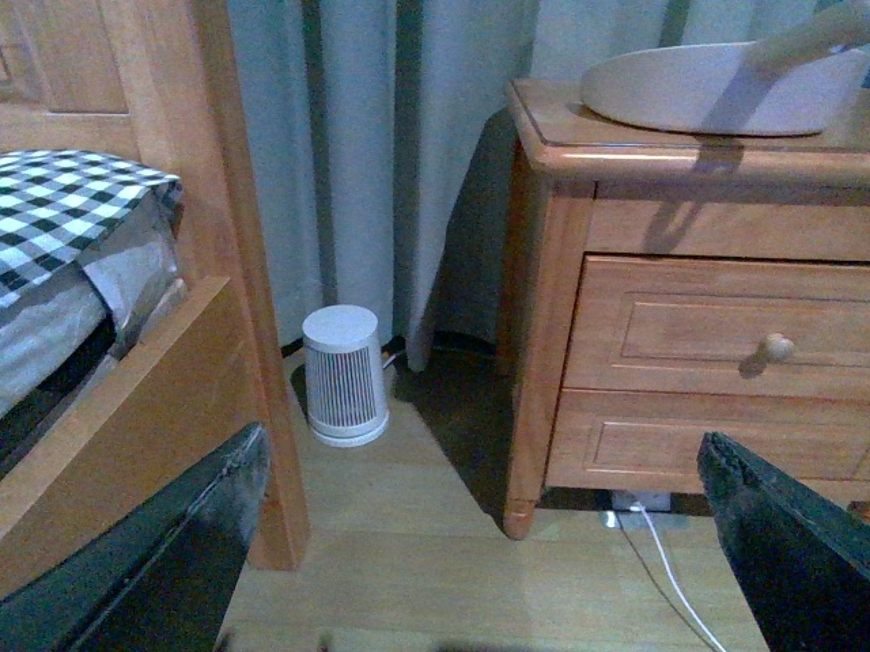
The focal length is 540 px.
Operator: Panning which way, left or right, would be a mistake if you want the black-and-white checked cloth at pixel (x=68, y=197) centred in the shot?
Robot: Right
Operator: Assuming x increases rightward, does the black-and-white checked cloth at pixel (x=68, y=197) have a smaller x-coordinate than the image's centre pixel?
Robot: Yes
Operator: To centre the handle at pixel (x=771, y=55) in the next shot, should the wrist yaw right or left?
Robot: Right
